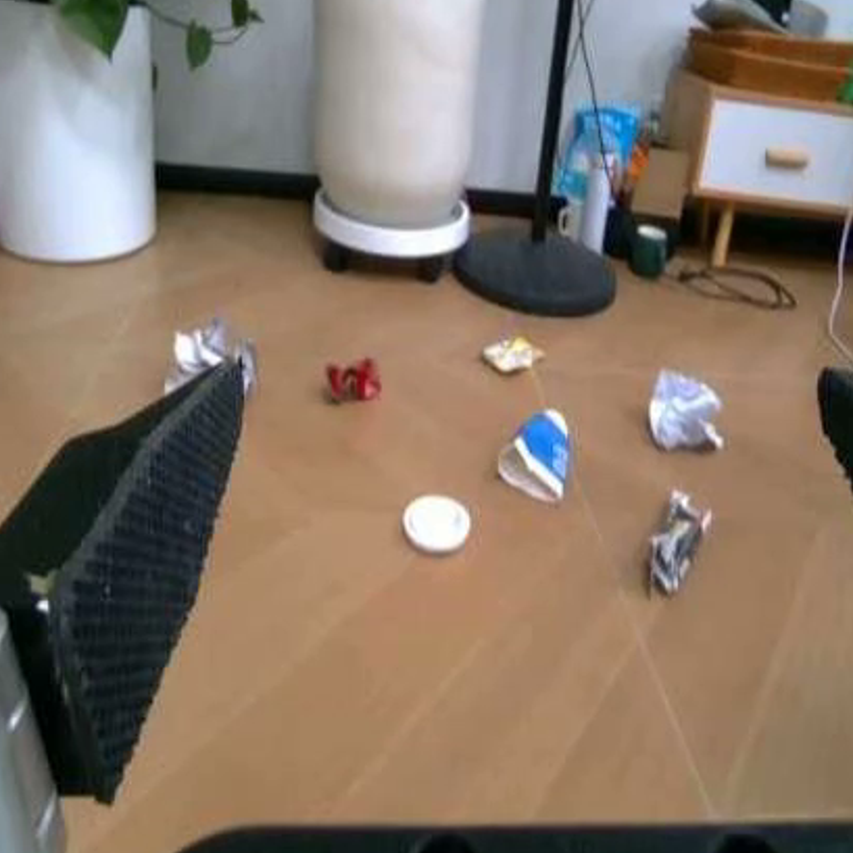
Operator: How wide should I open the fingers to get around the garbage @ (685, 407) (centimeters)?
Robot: Looks like 11.9 cm.
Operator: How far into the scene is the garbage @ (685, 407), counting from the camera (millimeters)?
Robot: Roughly 1174 mm.
